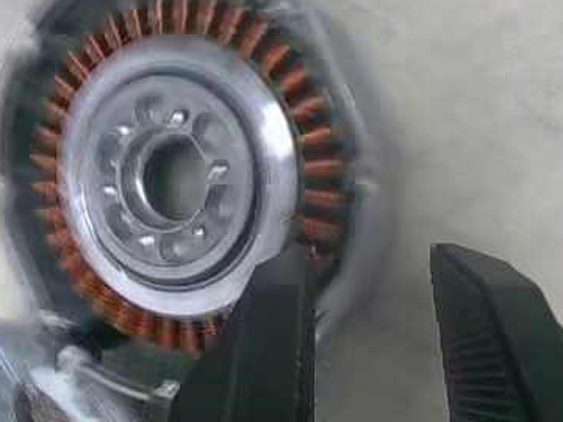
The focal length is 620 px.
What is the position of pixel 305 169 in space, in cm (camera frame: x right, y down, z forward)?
(0.5, -0.8, 11.6)

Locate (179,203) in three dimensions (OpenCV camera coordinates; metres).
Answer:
(-0.022, -0.001, 0.134)

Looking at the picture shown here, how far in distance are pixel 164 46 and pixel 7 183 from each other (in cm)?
6.1

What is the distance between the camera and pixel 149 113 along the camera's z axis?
13.0 centimetres

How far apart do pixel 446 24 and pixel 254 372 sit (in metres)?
0.08

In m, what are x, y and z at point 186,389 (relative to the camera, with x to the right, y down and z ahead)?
(-0.010, 0.020, 0.068)

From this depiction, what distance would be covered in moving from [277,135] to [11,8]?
0.10 metres

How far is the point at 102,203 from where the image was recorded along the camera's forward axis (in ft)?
0.45

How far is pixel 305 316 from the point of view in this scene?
0.248 feet

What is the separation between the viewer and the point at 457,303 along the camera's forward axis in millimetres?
87

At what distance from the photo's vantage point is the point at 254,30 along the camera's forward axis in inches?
4.68

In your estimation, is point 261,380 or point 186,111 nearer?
point 261,380

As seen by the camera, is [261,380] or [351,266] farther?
[351,266]

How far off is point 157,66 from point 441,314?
0.07m

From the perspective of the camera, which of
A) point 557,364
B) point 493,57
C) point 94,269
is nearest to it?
point 557,364

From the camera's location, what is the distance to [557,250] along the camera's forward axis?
0.350ft

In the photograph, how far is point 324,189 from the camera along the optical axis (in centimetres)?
11.6

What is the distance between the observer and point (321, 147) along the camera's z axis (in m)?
0.12

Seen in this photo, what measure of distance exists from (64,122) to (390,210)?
0.251 feet

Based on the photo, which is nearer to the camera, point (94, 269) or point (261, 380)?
point (261, 380)

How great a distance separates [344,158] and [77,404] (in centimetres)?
7.8

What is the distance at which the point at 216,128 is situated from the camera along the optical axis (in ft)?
0.40

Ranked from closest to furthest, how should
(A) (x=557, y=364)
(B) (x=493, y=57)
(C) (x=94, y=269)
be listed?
(A) (x=557, y=364) → (B) (x=493, y=57) → (C) (x=94, y=269)
